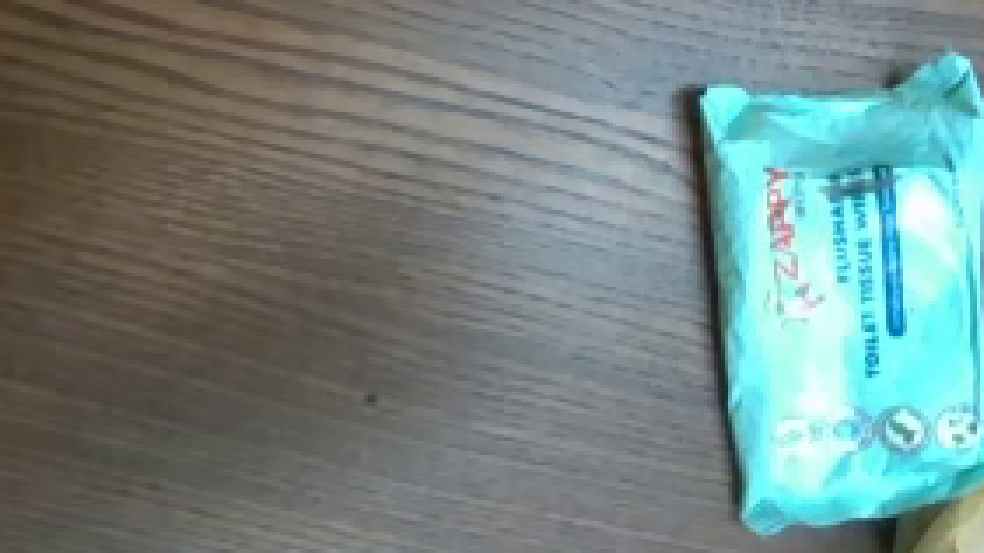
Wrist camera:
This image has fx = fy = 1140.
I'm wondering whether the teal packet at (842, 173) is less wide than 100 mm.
yes
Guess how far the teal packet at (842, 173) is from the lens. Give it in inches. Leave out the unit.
12.0
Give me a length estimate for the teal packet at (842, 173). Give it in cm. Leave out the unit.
11.9
